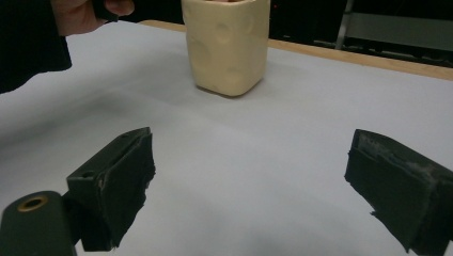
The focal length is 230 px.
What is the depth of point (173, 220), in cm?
17.2
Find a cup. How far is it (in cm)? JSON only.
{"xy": [227, 45], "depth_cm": 24.6}
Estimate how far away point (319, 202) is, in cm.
17.7
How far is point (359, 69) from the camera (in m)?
0.344
